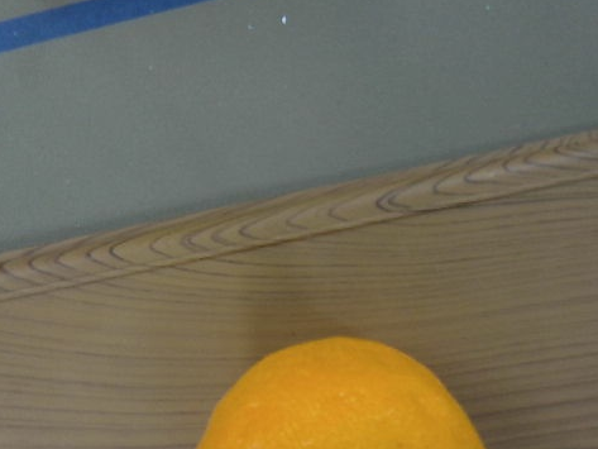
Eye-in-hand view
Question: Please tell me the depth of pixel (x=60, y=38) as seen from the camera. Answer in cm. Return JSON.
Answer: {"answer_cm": 19.0}

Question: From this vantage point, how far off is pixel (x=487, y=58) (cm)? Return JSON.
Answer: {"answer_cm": 19.0}

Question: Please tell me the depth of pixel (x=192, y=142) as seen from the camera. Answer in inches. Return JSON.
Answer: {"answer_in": 7.4}

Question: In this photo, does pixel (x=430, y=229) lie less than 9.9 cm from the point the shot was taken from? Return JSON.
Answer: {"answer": false}

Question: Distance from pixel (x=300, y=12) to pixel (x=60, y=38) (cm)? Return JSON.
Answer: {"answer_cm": 7.8}

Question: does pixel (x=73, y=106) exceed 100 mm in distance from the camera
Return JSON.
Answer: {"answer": true}

